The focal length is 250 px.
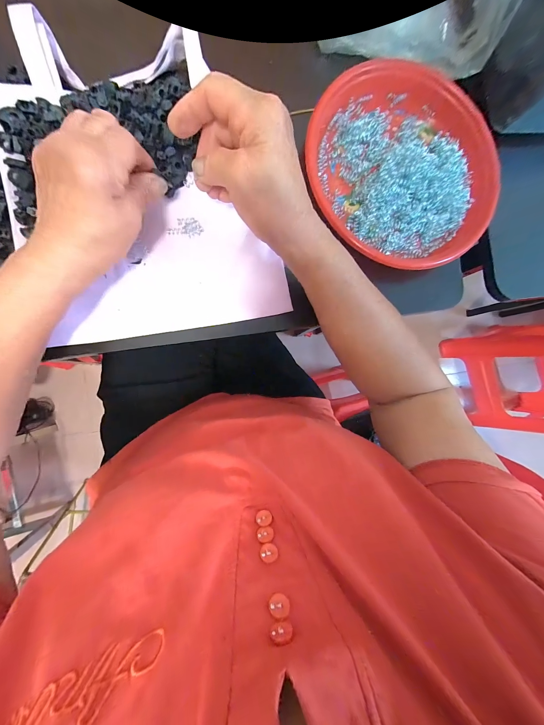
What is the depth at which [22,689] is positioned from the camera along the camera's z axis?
11.9cm

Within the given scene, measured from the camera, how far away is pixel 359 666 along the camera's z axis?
0.402 feet

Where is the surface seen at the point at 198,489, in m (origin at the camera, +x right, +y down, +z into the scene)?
(-0.060, 0.104, 0.205)

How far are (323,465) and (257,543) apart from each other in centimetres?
7.8

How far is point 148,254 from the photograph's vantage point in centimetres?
26.8

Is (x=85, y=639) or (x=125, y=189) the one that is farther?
(x=125, y=189)

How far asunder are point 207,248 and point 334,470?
0.853ft

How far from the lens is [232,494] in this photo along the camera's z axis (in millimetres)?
204

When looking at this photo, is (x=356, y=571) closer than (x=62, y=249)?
Yes

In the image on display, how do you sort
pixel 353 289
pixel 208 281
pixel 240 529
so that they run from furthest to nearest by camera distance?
pixel 208 281 → pixel 353 289 → pixel 240 529

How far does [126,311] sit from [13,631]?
237mm

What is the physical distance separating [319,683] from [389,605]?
52 mm

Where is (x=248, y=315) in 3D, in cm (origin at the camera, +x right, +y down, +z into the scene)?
(-2.7, -5.4, 28.6)

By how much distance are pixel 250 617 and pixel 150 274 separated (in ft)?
0.969

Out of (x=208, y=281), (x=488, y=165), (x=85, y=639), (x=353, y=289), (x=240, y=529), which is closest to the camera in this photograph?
(x=85, y=639)

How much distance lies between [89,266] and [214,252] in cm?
12.0

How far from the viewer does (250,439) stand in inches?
9.92

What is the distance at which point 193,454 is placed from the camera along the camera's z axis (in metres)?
0.241

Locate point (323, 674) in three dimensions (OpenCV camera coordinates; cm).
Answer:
(2.4, 14.6, 11.8)

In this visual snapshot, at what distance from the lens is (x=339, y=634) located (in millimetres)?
134

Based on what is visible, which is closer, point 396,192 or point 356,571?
point 356,571

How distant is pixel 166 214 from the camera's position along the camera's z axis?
27.1cm

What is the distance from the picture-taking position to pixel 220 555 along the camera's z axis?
17.1 cm
